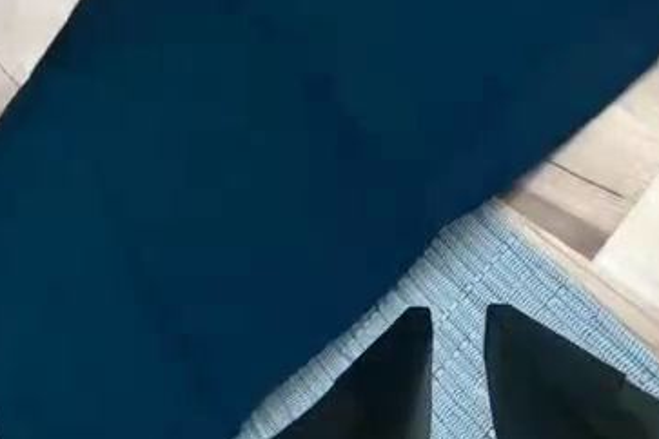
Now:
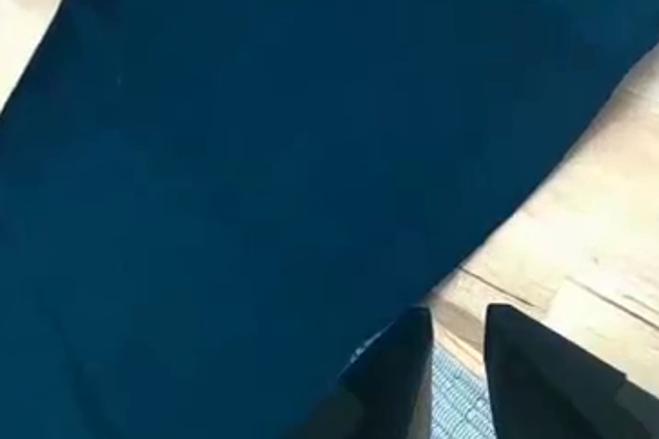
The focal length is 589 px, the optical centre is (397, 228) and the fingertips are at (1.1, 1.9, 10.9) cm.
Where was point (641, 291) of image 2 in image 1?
out of view
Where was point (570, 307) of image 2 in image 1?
out of view
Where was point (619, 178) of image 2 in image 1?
out of view
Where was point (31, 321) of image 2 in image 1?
[91, 214]
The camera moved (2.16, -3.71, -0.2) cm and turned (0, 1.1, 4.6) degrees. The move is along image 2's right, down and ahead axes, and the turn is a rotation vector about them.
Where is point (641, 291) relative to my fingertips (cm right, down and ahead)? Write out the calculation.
Match in image 1: out of view, so can't triangulate
Estimated depth ≈ 16.2 cm
Right of the camera = (x - centre x) * depth / focal length = (641 - 397) * 16.2 / 589 = 6.7 cm
Down from the camera = (y - centre y) * depth / focal length = (291 - 228) * 16.2 / 589 = 1.7 cm
From the fingertips = (right, down, depth) - fingertips = (6.7, 1.7, 16.2) - (1.1, 1.9, 10.9) = (5.6, -0.2, 5.3) cm
Between the fingers? no
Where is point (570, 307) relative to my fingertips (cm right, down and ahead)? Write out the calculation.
Match in image 1: out of view, so can't triangulate
Estimated depth ≈ 17.0 cm
Right of the camera = (x - centre x) * depth / focal length = (570 - 397) * 17.0 / 589 = 5.0 cm
Down from the camera = (y - centre y) * depth / focal length = (307 - 228) * 17.0 / 589 = 2.3 cm
From the fingertips = (right, down, depth) - fingertips = (5.0, 2.3, 17.0) - (1.1, 1.9, 10.9) = (3.9, 0.4, 6.1) cm
Between the fingers? no
